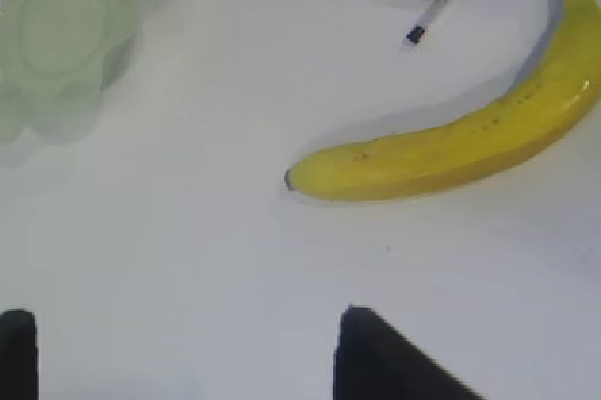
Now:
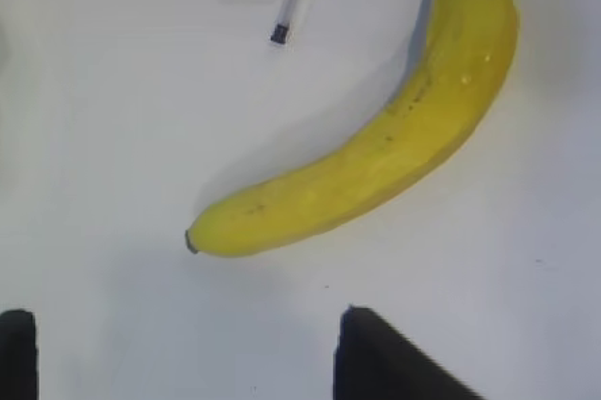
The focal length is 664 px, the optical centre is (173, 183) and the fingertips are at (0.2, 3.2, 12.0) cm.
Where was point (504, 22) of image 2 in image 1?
out of view
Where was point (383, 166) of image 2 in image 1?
[483, 143]
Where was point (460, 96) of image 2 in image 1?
[565, 101]
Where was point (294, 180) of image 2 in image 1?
[400, 140]
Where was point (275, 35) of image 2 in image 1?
[412, 34]
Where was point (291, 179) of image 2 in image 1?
[398, 139]
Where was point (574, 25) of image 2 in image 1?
out of view
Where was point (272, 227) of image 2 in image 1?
[369, 177]
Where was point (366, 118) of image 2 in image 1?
[476, 107]
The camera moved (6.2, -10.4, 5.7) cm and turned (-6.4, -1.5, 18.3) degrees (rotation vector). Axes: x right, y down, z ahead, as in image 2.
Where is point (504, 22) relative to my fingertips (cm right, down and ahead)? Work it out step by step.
In image 1: out of view, so can't triangulate
Depth by eye ≈ 26.4 cm
Right of the camera ≈ 13.0 cm
Down from the camera ≈ -6.4 cm
Offset = (right, down, depth) - fingertips = (13.0, -6.4, 26.4) - (0.2, 3.2, 12.0) = (12.8, -9.6, 14.4) cm
Between the fingers? no
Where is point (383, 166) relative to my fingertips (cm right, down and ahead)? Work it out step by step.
In image 1: (483, 143)
Lens distortion: small
With the camera's turn undone = (483, 143) rotated by (6.4, 1.5, -18.3) degrees = (470, -34)
Parallax in y = -34 - 166 = -200 px
Pixels from centre = -34 - 183 = -217 px
Depth = (focal length * move down - pixels from centre * move ahead) / parallax = (664 * (-10.4) - (-217) * 5.7) / (-200) = (-6905.6 - (-1236.9)) / (-200) = -5668.7 / (-200) = 28.3 cm
Right of the camera = (x - centre x) * depth / focal length = (383 - 173) * 28.3 / 664 = 9.0 cm
Down from the camera = (y - centre y) * depth / focal length = (166 - 183) * 28.3 / 664 = -0.7 cm
Offset = (right, down, depth) - fingertips = (9.0, -0.7, 28.3) - (0.2, 3.2, 12.0) = (8.8, -3.9, 16.3) cm
Between the fingers? no
